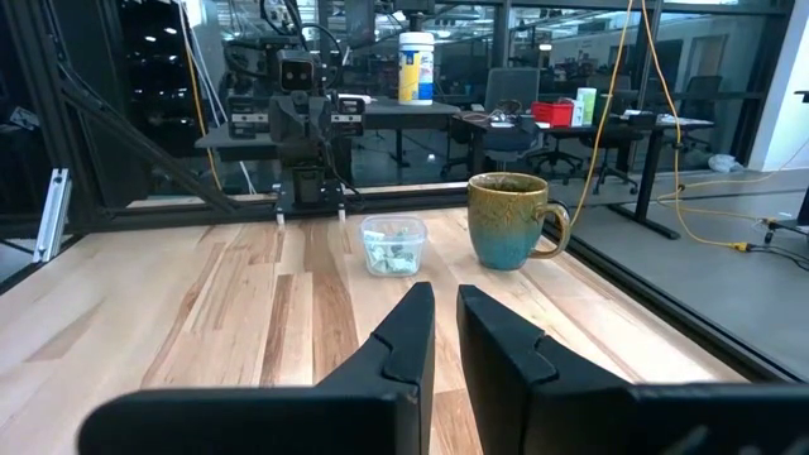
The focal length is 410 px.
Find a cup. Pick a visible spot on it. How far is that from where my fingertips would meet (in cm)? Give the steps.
Where the fingertips would meet: at (451, 298), depth ≈ 10.9 cm
Cup: at (510, 206), depth ≈ 49.4 cm
Forward = object depth - fingertip depth = 49.4 - 10.9 = 38.5 cm
Right of the fingertips ≈ 10.8 cm
Down from the fingertips ≈ -4.4 cm
Straight-line distance = √(forward² + right² + down²) = √(38.5² + 10.8² + (-4.4)²) = 40.2 cm
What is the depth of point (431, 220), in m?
0.73
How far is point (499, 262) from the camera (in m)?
0.54
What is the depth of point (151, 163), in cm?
64.6
